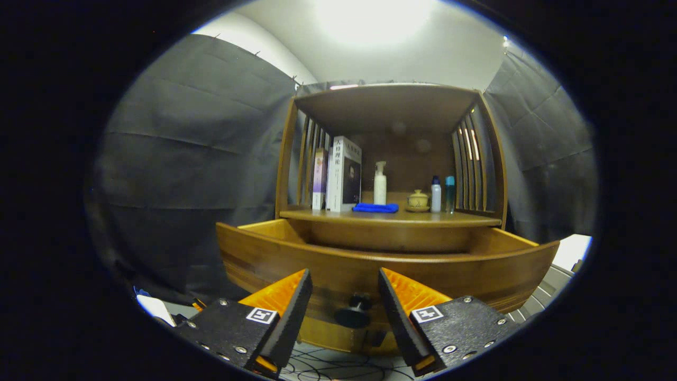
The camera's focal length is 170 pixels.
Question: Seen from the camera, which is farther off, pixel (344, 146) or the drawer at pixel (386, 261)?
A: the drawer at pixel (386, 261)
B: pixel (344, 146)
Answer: B

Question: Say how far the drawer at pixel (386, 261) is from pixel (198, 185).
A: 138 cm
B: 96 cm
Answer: B

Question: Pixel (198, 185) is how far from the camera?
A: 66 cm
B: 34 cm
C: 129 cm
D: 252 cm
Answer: A

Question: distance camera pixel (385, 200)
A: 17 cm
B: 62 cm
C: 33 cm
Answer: B

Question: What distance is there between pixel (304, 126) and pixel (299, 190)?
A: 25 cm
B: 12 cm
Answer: A

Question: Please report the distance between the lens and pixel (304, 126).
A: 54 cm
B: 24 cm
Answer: A

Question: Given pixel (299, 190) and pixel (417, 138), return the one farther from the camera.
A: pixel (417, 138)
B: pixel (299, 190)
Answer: A

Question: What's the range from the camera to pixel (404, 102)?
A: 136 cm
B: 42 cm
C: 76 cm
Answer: B

